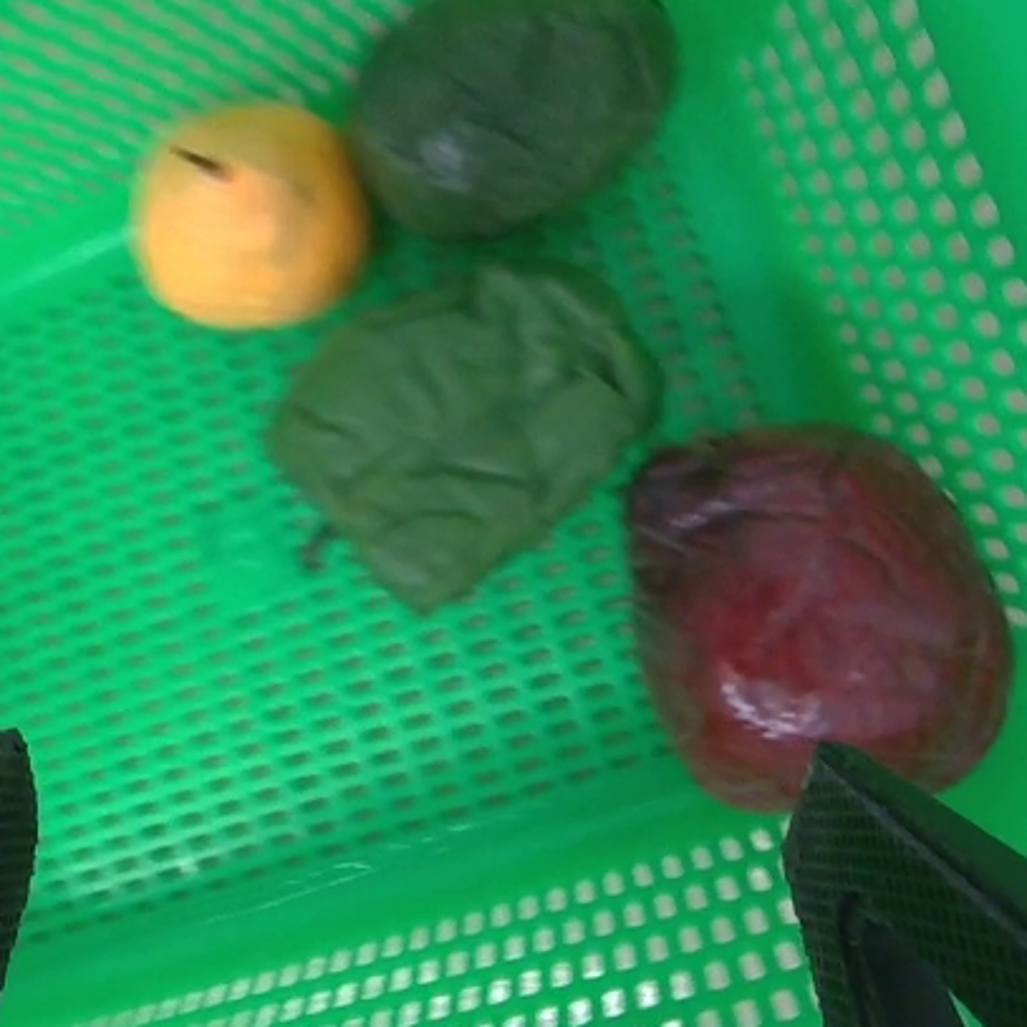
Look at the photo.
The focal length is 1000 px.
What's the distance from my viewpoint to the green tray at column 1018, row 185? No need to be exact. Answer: 16 cm.
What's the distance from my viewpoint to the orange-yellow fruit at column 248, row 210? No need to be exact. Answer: 21 cm.
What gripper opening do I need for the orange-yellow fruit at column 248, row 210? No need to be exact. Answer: 5 cm.
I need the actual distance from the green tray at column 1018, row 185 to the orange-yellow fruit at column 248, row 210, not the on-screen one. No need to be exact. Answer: 14 cm.
